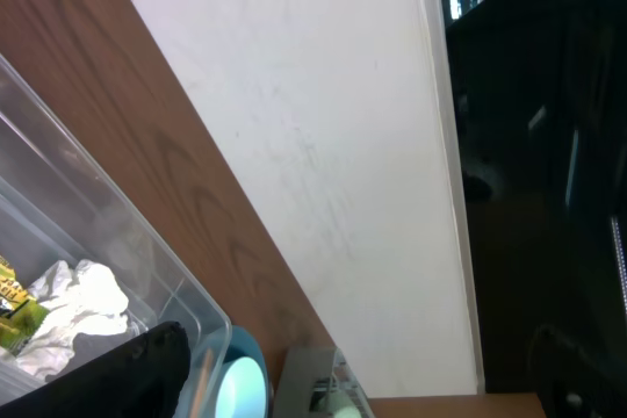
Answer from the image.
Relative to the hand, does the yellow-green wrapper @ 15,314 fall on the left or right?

The yellow-green wrapper @ 15,314? left.

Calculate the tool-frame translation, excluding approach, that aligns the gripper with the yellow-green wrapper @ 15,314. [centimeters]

The gripper should go 25.5 cm to the left and 12.0 cm down.

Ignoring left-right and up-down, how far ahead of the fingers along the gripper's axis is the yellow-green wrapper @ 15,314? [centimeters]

14.5 cm.

